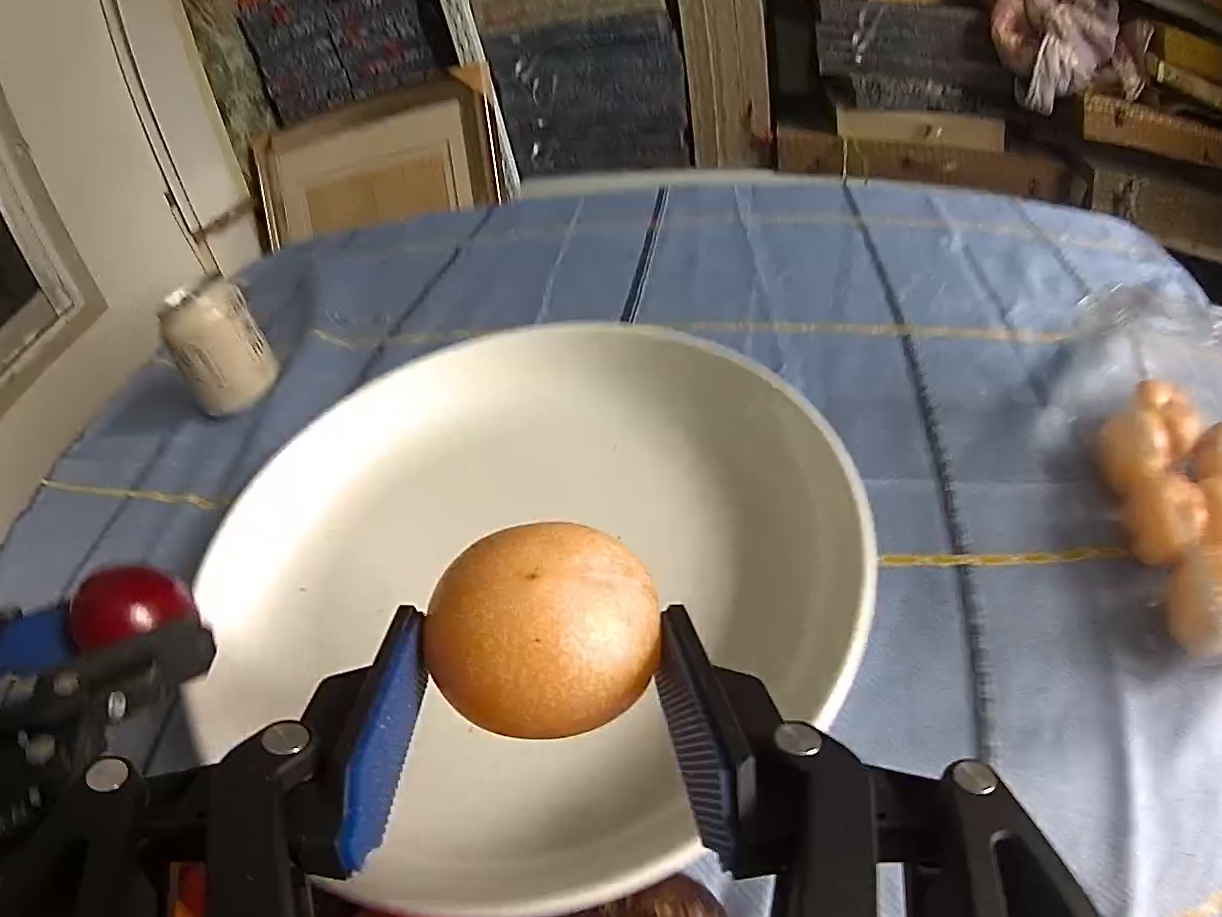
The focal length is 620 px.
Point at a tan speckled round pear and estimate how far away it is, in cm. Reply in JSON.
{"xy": [544, 628], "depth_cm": 10.5}
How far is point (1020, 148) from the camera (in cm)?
76.9
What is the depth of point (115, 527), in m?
0.341
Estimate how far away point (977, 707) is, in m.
0.154
